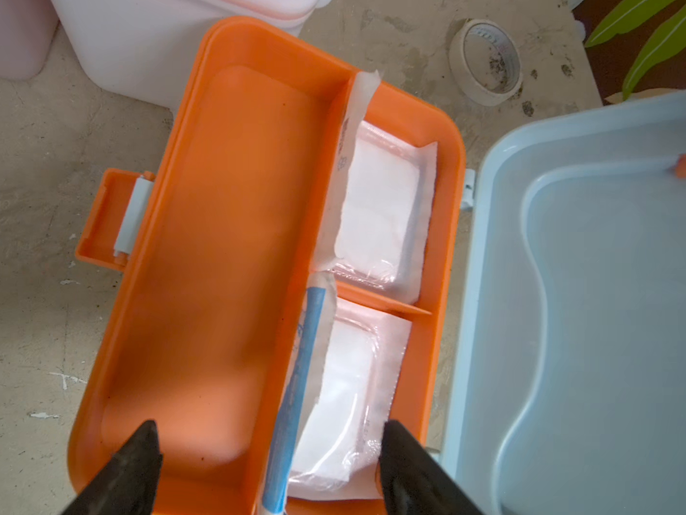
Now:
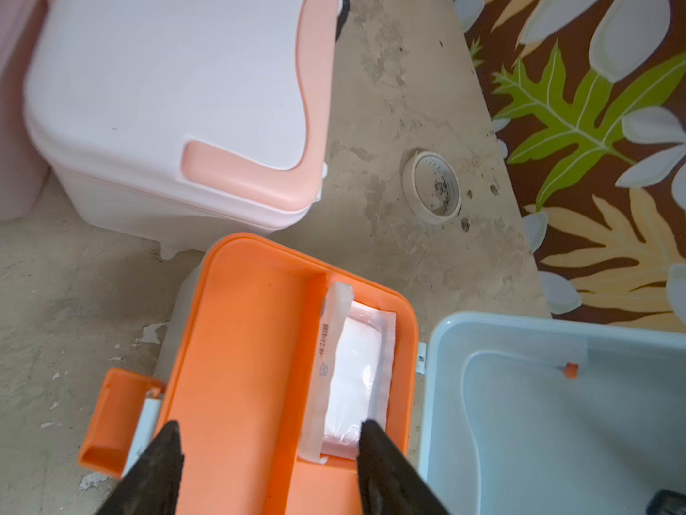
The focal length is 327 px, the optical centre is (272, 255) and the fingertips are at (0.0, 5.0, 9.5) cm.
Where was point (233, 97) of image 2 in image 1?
out of view
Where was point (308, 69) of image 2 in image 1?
out of view
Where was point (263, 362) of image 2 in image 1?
[275, 185]
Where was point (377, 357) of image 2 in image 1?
[414, 196]
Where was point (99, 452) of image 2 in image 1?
[98, 249]
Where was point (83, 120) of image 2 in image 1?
out of view
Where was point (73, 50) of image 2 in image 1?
out of view
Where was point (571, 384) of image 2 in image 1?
out of view
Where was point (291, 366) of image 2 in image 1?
[308, 193]
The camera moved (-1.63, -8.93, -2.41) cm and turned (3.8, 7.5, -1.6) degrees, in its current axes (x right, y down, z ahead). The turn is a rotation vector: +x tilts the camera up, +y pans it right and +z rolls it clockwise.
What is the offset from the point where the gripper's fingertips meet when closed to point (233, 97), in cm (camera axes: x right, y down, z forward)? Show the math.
Same point in image 1: out of view, so can't triangulate
Estimated depth: about 17.3 cm
Right of the camera: about -2.0 cm
Down from the camera: about -7.8 cm
Offset = (right, down, depth) - fingertips = (-2.0, -7.8, 17.3) - (0.0, 5.0, 9.5) = (-2.0, -12.8, 7.8) cm
If I closed now, would that point be between the fingertips? no
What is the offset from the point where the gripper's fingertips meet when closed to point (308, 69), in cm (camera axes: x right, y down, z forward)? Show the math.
Same point in image 1: out of view, so can't triangulate
Estimated depth: about 19.7 cm
Right of the camera: about 2.2 cm
Down from the camera: about -10.5 cm
Offset = (right, down, depth) - fingertips = (2.2, -10.5, 19.7) - (0.0, 5.0, 9.5) = (2.2, -15.5, 10.2) cm
If I closed now, would that point be between the fingertips? no
